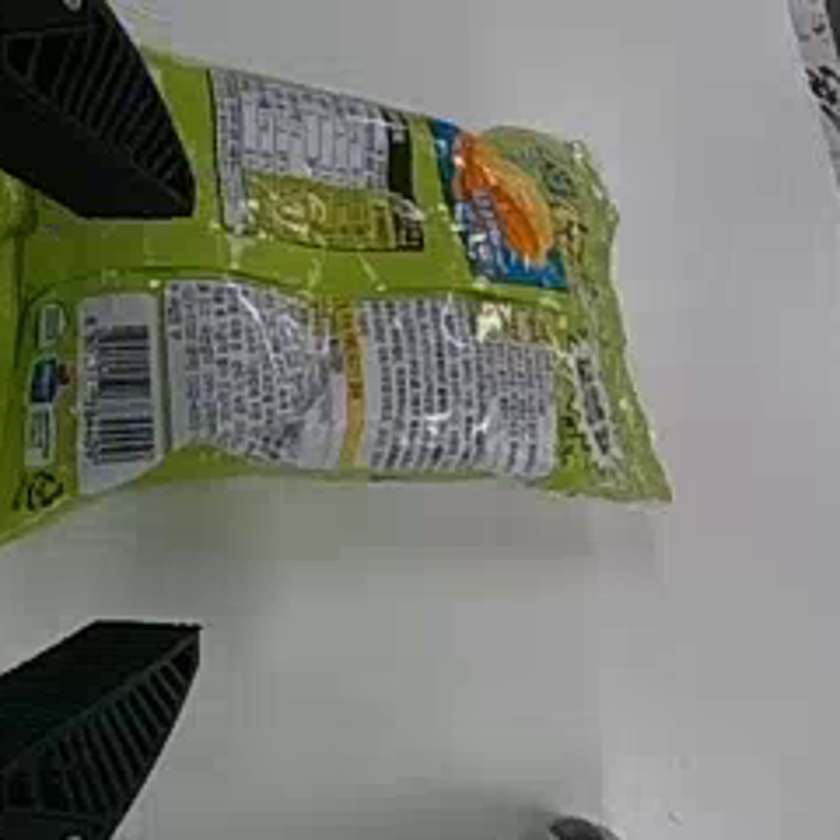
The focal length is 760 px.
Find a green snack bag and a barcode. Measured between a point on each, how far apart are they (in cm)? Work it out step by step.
Green snack bag: at (355, 327), depth ≈ 22.7 cm
Barcode: at (117, 344), depth ≈ 19.7 cm
Gap in the image plane ≈ 5.8 cm
Depth gap = 22.7 - 19.7 = 3.0 cm
Total distance = √(gap in the image plane² + depth gap²) = √(5.8² + 3.0²) = 6.5 cm
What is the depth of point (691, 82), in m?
0.440
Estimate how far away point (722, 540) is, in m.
0.346
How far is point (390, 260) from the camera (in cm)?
24.0
